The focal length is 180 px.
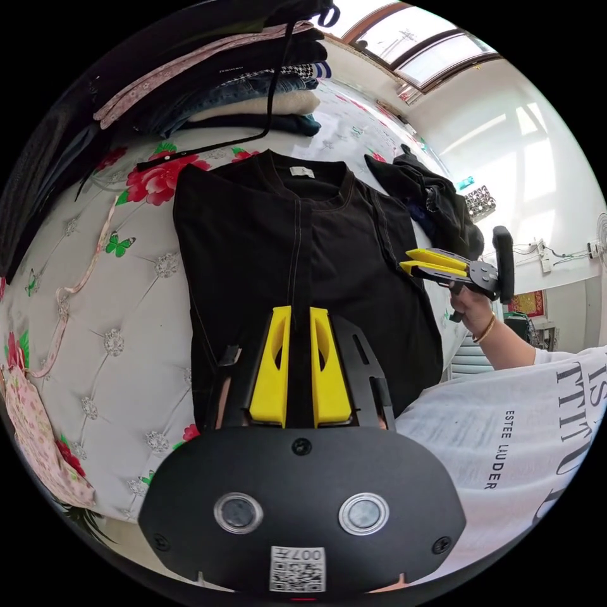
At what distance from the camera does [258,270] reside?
0.250 metres

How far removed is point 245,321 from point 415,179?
0.696 m

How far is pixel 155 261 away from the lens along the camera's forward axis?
0.201 meters

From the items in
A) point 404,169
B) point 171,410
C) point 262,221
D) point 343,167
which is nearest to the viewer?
point 171,410

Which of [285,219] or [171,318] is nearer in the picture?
[171,318]

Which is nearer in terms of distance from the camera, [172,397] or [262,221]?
[172,397]

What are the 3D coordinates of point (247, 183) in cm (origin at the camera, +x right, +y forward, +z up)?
(-10.0, 25.7, 21.9)

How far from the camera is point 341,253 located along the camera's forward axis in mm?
328

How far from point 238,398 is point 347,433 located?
1.75 inches

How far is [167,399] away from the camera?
18.3cm

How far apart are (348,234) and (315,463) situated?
1.224ft

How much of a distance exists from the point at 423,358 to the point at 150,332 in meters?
0.585

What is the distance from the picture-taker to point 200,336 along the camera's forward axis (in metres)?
0.203

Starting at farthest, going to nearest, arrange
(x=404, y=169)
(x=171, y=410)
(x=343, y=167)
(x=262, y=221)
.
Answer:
(x=404, y=169) → (x=343, y=167) → (x=262, y=221) → (x=171, y=410)

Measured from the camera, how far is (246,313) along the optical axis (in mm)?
232

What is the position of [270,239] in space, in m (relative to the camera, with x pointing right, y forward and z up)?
(-0.053, 0.263, 0.108)

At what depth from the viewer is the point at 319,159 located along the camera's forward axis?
1.224ft

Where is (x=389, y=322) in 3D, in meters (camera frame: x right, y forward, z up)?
(0.185, 0.359, -0.029)

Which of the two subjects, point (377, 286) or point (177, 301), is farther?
point (377, 286)

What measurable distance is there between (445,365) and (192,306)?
71.2 cm

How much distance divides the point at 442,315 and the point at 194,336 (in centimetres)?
67.8

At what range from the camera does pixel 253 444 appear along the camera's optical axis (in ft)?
0.149

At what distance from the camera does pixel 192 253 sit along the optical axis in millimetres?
210
